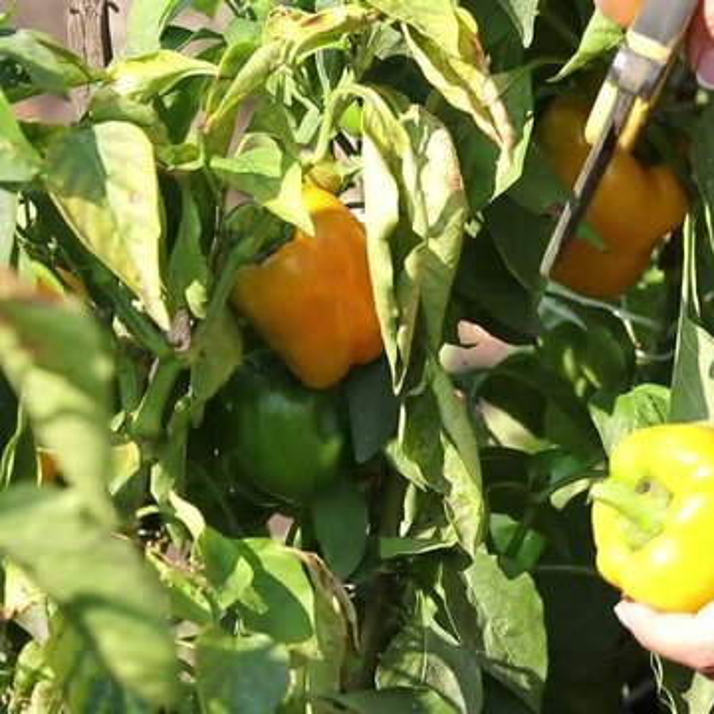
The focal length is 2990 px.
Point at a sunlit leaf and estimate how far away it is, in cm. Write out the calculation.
Position in the image: (114, 205)
Endpoints: (82, 127), (163, 328)
Size in the image = √((163 - 82)² + (328 - 127)²) = 217 px
Physical size ≈ 7.5 cm
Depth = focal length × physical size / size in the image = 2990 × 7.5 / 217 = 103.3 cm
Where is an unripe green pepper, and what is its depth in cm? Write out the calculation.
Position in the image: (278, 431)
Endpoints: (229, 381), (334, 482)
Size in the image = √((334 - 229)² + (482 - 381)²) = 146 px
Physical size ≈ 5.9 cm
Depth = focal length × physical size / size in the image = 2990 × 5.9 / 146 = 120.8 cm
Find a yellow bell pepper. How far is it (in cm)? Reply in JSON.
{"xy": [693, 516], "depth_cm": 116.7}
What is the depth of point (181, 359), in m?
1.118
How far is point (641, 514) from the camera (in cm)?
118.8
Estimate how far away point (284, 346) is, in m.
1.189
